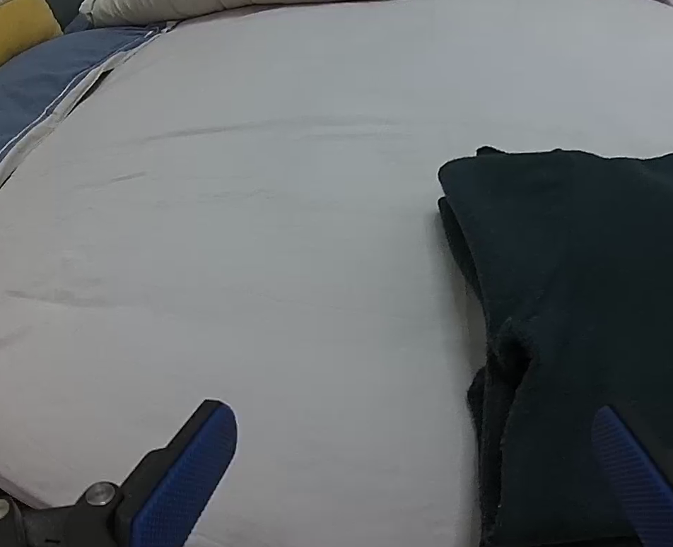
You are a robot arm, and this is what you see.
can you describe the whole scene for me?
a dark piece of fabric lies folded on the right side of a wide, pale sheet-covered surface that looks like a bed. there's some blue and yellow fabric in the top left corner, next to something beige and padded along the top edge. two gripper fingers with blue pads poke in at the bottom.
Find which of the spot at pixel (496, 482) and the white bed @ (271, 225) lies farther from the camera. Answer in a sentence.
Of the pair the spot at pixel (496, 482) and the white bed @ (271, 225), the one farther out is the white bed @ (271, 225).
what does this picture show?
a robot gripper over a pale bed-like surface with a dark folded cloth on it.
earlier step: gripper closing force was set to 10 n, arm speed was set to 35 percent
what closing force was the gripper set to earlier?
10 n
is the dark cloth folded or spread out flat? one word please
folded
